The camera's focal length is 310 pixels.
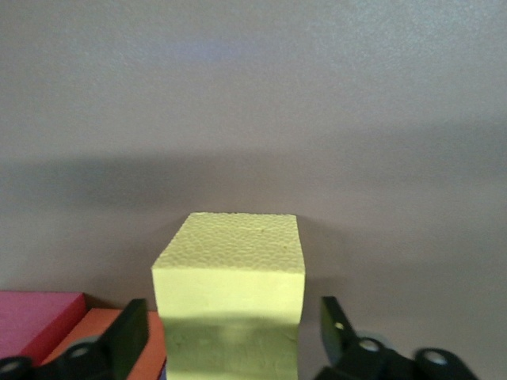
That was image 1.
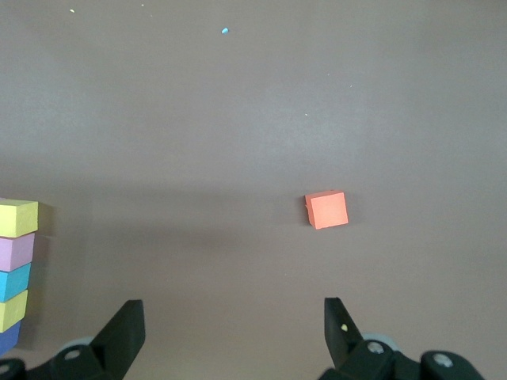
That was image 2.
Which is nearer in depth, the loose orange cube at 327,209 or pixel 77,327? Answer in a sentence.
Of the loose orange cube at 327,209 and pixel 77,327, the one in front from the camera's view is the loose orange cube at 327,209.
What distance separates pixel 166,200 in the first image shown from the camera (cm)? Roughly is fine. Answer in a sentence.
The picture puts pixel 166,200 in the first image shown at a depth of 17cm.
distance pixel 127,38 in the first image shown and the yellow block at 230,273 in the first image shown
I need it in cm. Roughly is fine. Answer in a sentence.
Between pixel 127,38 in the first image shown and the yellow block at 230,273 in the first image shown, the distance is 12cm.
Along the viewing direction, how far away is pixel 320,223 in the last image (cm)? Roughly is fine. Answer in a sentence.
Along the camera's viewing axis, pixel 320,223 in the last image is 56cm out.
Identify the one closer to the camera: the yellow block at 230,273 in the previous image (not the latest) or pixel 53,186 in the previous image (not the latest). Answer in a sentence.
Out of the yellow block at 230,273 in the previous image (not the latest) and pixel 53,186 in the previous image (not the latest), closest to the camera is the yellow block at 230,273 in the previous image (not the latest).
